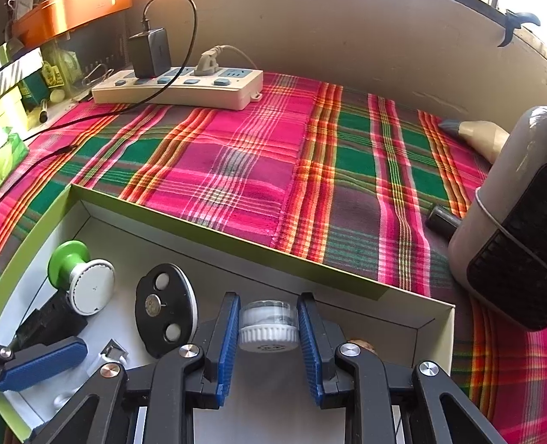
How much more remote from the camera is the spot at x=143, y=42 than the spot at x=181, y=174? Answer in a sentence.
The spot at x=143, y=42 is more remote from the camera than the spot at x=181, y=174 by 4.7 cm.
How much is the distance from the spot at x=431, y=123 to the spot at x=181, y=174? Answer in a sentence.
The vector from the spot at x=431, y=123 to the spot at x=181, y=174 has a length of 32.1 cm.
What is the true 3D distance from the spot at x=91, y=161 to the spot at x=292, y=440? Answer in a sentence.
The distance of the spot at x=91, y=161 from the spot at x=292, y=440 is about 28.0 cm.
If you measured straight from the spot at x=402, y=134 to the spot at x=308, y=125 with a ruler, what would you get? Answer in a sentence.
distance from the spot at x=402, y=134 to the spot at x=308, y=125 is roughly 11.1 cm
The spot at x=292, y=440 is how far from the camera? Answer in a sentence.
In this image, the depth of the spot at x=292, y=440 is roughly 9.1 cm.
Tell me which of the spot at x=91, y=161 and the spot at x=402, y=134 is more distant from the lens. Answer in a sentence.
Of the spot at x=91, y=161 and the spot at x=402, y=134, the one with the larger depth is the spot at x=402, y=134.
Estimate the distance from the camera to the spot at x=431, y=123. Answer in a sentence.
From the viewpoint of this photo, the spot at x=431, y=123 is 29.7 cm away.
Looking at this photo, what's the depth of the spot at x=308, y=125? Answer in a sentence.
From the lens, the spot at x=308, y=125 is about 25.6 cm away.
